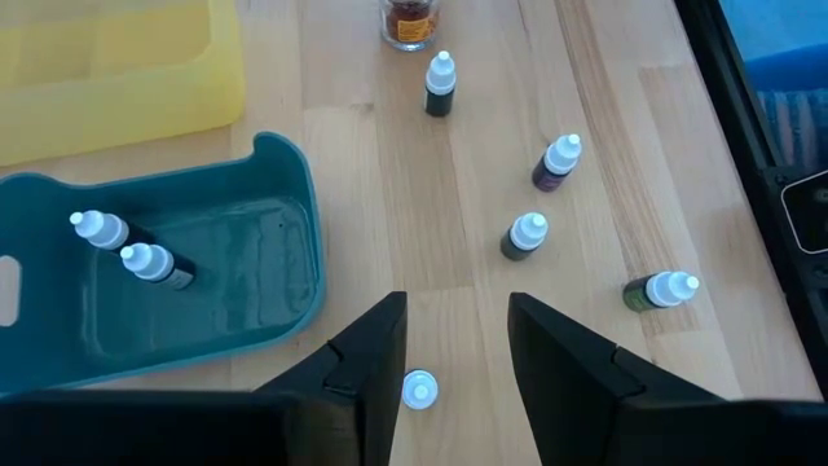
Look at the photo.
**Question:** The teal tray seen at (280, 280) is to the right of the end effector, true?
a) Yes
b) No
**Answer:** b

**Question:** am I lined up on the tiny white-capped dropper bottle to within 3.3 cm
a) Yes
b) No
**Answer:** b

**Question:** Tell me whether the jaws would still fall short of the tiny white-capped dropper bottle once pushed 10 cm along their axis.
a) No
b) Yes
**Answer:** a

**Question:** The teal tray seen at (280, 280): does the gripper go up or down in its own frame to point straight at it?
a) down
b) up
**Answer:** a

